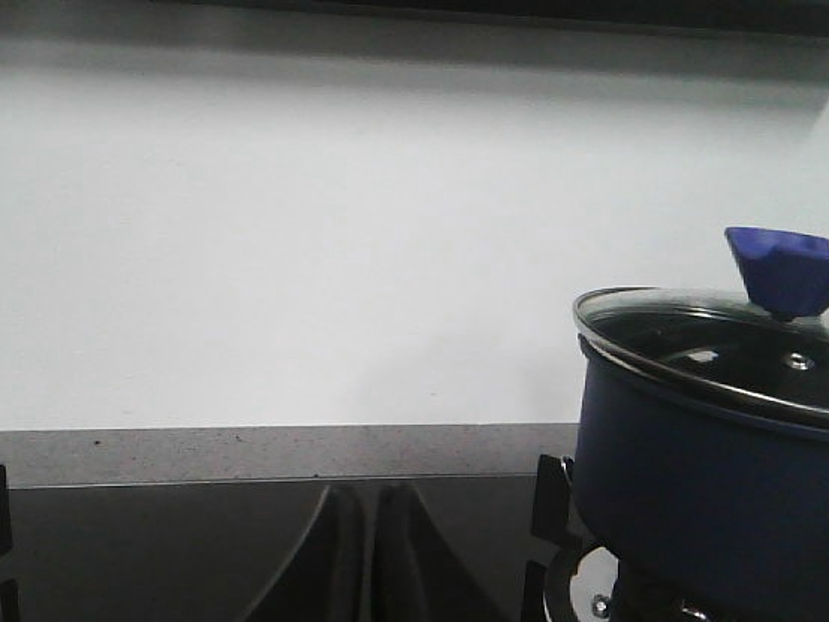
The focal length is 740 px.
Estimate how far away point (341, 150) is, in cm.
53.0
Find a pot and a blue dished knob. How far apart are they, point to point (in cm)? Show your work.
Pot: at (711, 459), depth ≈ 27.1 cm
Blue dished knob: at (795, 277), depth ≈ 29.1 cm
Difference across the image ≈ 8.0 cm
Depth difference = 29.1 − 27.1 = 2.0 cm
Distance = √(difference across the image² + depth difference²) = √(8.0² + 2.0²) = 8.2 cm
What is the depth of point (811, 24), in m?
0.483
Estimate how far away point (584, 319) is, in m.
0.344
